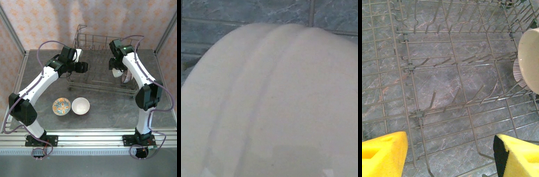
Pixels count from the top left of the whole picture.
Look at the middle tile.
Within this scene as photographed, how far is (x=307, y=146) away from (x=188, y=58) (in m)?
0.234

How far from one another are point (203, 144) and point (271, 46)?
0.032 meters

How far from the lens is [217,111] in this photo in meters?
0.065

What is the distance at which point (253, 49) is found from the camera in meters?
0.076

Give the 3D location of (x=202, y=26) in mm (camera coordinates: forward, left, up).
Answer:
(273, 62, 59)

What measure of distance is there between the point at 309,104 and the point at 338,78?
0.037ft

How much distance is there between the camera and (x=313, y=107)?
6.4 centimetres

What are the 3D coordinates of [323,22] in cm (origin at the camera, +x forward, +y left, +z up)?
(26.5, -5.3, 6.4)

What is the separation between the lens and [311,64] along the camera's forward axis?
71mm

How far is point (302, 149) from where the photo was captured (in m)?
0.059

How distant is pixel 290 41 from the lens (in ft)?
0.255

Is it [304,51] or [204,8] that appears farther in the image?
[204,8]

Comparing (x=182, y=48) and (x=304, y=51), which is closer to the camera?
(x=304, y=51)

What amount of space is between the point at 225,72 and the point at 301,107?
2.2 cm

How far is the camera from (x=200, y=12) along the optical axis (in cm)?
27.3

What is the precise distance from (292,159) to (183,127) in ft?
0.087

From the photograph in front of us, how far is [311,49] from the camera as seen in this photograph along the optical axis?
0.075m

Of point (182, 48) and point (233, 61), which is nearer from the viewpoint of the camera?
point (233, 61)

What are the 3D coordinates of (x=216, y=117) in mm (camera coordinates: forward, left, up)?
(65, 12, -7)

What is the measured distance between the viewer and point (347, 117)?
0.207 feet
